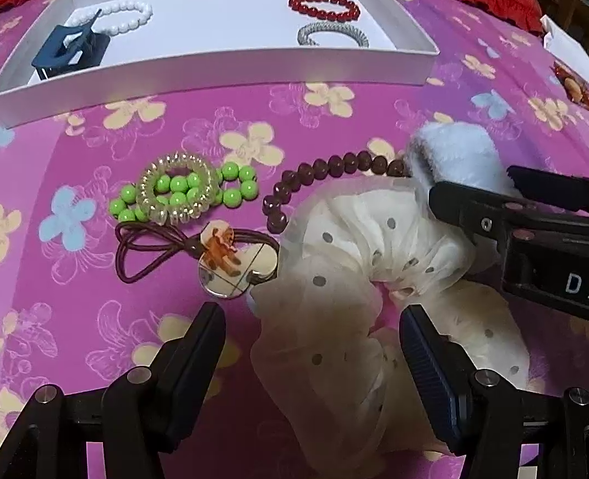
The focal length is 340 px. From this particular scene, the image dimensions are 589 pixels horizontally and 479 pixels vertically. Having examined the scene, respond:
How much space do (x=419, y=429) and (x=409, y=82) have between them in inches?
9.19

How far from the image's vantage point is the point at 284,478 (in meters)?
0.112

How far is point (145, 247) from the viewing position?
5.86 inches

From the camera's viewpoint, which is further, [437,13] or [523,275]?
[437,13]

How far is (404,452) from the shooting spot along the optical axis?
4.75 inches

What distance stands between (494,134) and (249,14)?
0.775 feet

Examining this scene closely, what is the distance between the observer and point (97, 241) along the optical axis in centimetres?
14.9

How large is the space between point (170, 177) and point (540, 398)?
17.4cm

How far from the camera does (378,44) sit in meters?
0.257

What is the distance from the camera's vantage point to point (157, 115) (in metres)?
0.190

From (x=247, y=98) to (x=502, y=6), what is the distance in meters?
0.479

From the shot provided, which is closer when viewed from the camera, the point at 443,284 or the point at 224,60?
the point at 443,284

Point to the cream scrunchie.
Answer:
(371, 277)

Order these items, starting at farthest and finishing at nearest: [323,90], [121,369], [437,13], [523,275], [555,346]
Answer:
1. [437,13]
2. [323,90]
3. [555,346]
4. [121,369]
5. [523,275]

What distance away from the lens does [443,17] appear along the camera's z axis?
308 mm

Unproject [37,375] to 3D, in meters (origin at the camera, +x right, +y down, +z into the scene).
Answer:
(-0.120, 0.063, 0.115)

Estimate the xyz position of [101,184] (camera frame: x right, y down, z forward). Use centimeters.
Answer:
(-10.6, -3.0, 16.4)

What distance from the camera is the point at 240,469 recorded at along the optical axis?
0.368 ft
